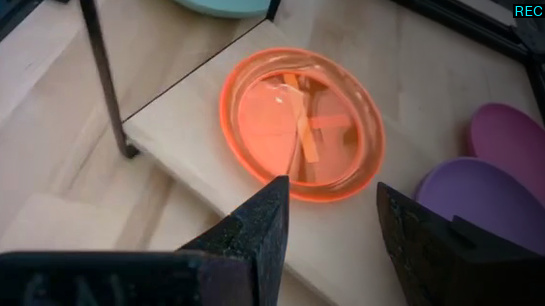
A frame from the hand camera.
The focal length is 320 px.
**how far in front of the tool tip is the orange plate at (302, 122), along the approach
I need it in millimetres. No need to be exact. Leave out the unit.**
182

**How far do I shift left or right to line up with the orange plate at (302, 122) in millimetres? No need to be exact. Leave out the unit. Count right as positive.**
-7

